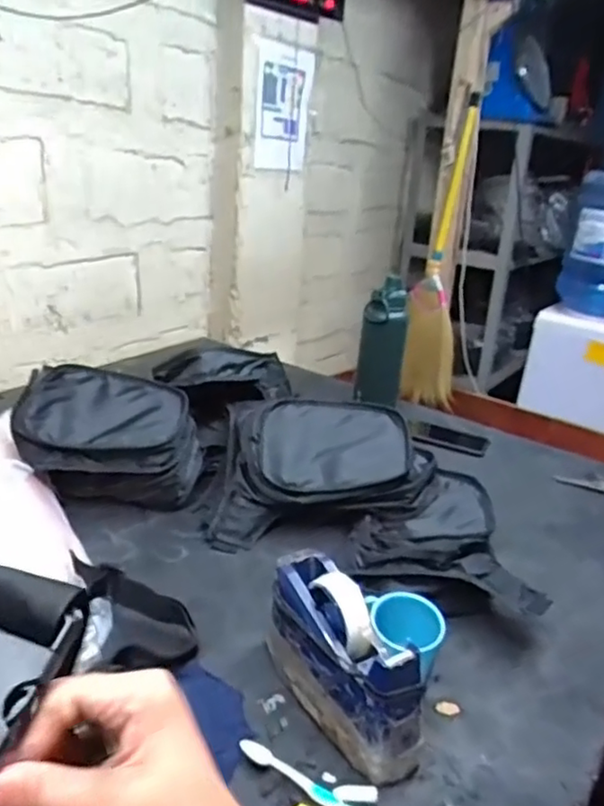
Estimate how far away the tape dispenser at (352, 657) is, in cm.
62.8
